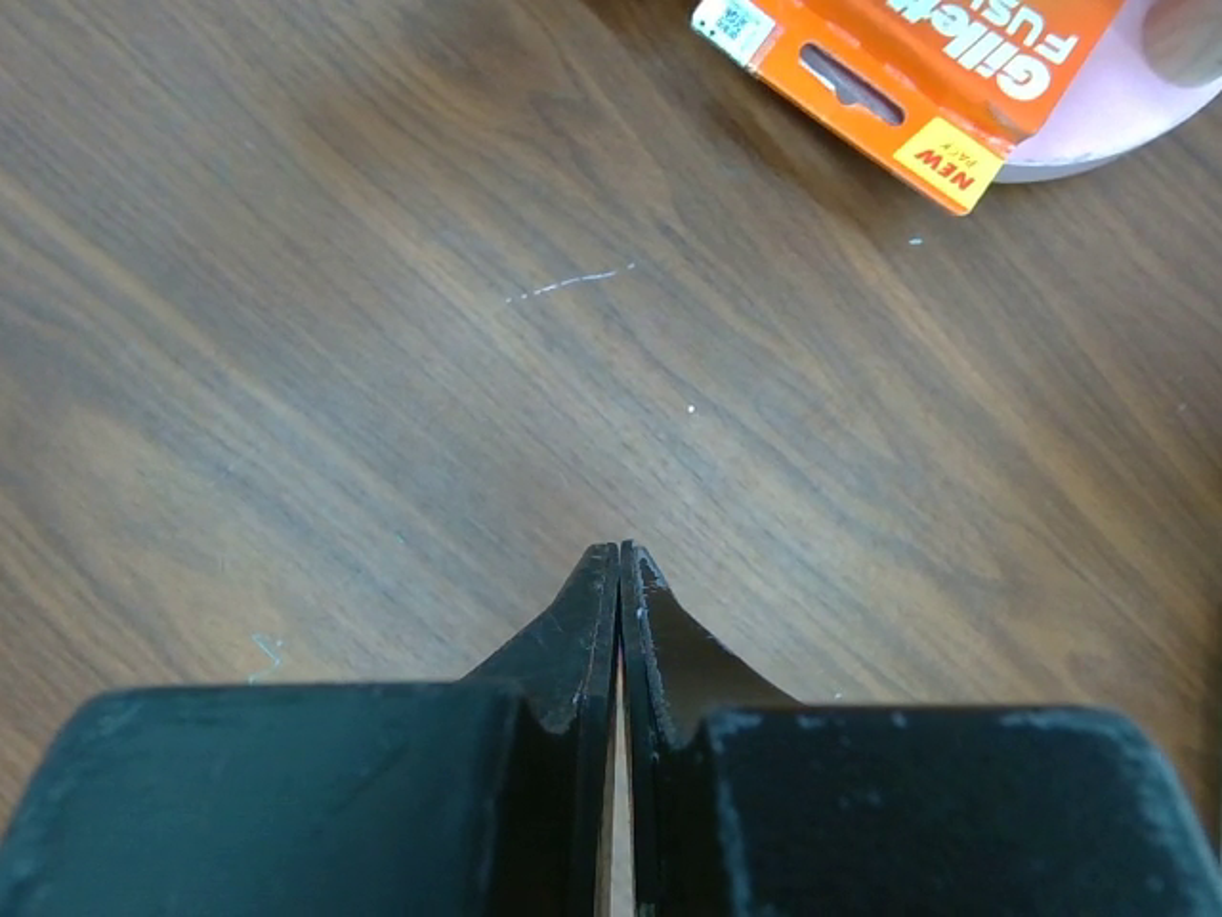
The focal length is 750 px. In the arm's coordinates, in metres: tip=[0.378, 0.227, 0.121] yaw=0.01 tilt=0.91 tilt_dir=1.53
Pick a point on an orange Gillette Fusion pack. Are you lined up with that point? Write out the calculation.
Orange Gillette Fusion pack: pixel (930, 85)
Where the gripper would land, going straight down: (601, 531)
Error right in the picture ≈ 0.090 m
Error up in the picture ≈ 0.129 m
Picture right, in the arm's axes = (cos(yaw), sin(yaw)) = (cos(0.01), sin(0.01)) = (1.000, 0.010)
Picture up, in the arm's axes = (-sin(yaw), cos(yaw)) = (-0.010, 1.000)
Move = error right * picture right + error up * picture up = 0.090 * (1.000, 0.010) + 0.129 * (-0.010, 1.000) = (0.089, 0.130) m
New position = tip + move = (0.378, 0.227) + (0.089, 0.130) = (0.467, 0.357) m
Length of the move = sqrt(0.089^2 + 0.130^2) = 0.158 m
Lined up (within 0.02 m)? 0.158 >= 0.02, so no
